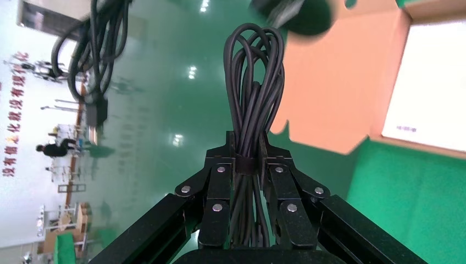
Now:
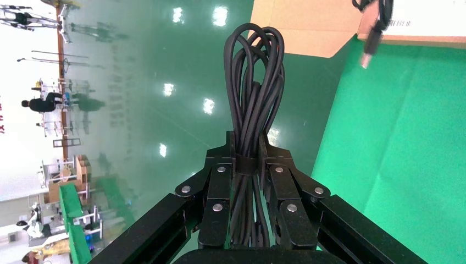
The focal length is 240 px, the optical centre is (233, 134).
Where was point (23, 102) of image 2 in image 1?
[38, 146]
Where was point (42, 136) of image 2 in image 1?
[48, 180]
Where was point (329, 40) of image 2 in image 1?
[344, 137]
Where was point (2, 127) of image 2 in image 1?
[13, 170]
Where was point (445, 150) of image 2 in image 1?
out of view
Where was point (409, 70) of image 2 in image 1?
[419, 171]
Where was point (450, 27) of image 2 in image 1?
[451, 140]
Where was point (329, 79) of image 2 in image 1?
[344, 168]
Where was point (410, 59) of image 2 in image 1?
[419, 161]
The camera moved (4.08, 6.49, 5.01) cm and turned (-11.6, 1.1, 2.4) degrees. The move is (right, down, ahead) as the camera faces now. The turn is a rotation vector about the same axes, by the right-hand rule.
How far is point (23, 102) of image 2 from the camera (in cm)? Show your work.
Match in image 1: (38, 146)
Lens distortion: small
Corrected for the turn = (38, 146) rotated by (11.6, -1.1, -2.4) degrees = (28, 105)
Parallax in x = 28 − 23 = 5 px, too small to triangulate
Estimated depth ≈ 381.6 cm
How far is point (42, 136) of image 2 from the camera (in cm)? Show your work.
Match in image 1: (48, 180)
Lens distortion: small
Corrected for the turn = (48, 180) rotated by (11.6, -1.1, -2.4) degrees = (46, 139)
Parallax in x = 46 − 42 = 4 px, too small to triangulate
Estimated depth ≈ 405.0 cm
